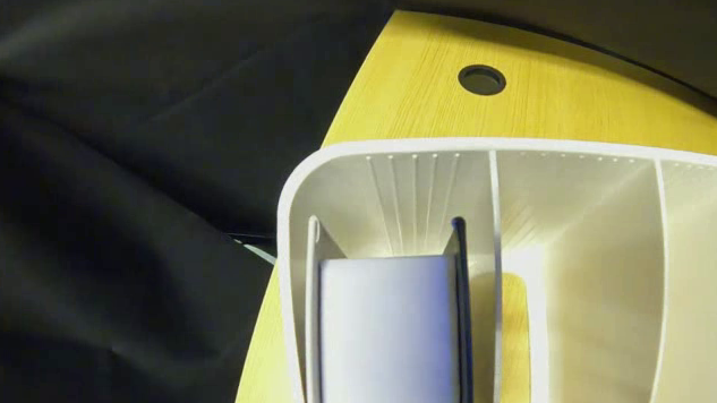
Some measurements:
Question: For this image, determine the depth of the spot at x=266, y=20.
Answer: 0.376 meters

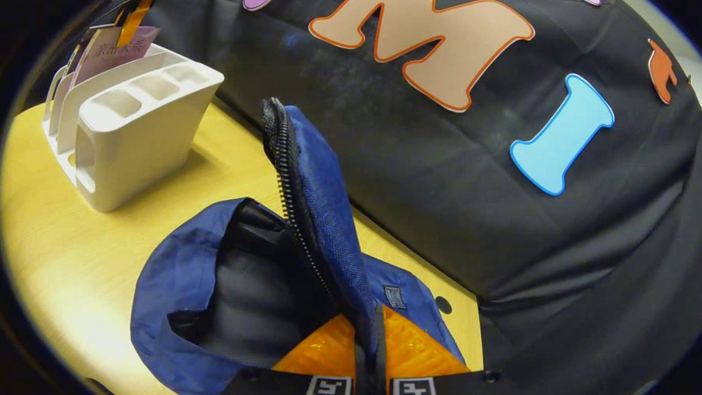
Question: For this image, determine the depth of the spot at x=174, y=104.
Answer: 0.244 meters

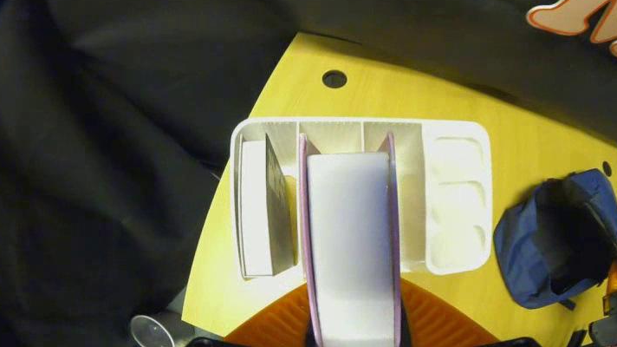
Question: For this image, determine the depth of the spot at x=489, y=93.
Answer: 0.535 meters

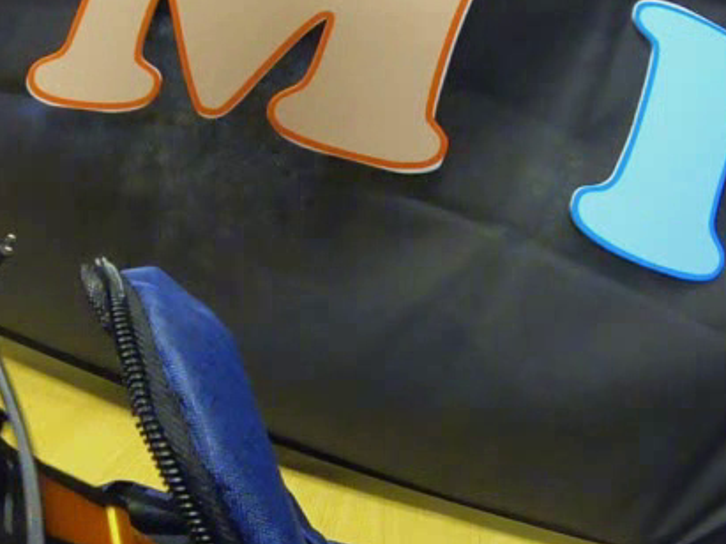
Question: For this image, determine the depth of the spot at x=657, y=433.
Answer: 0.505 meters

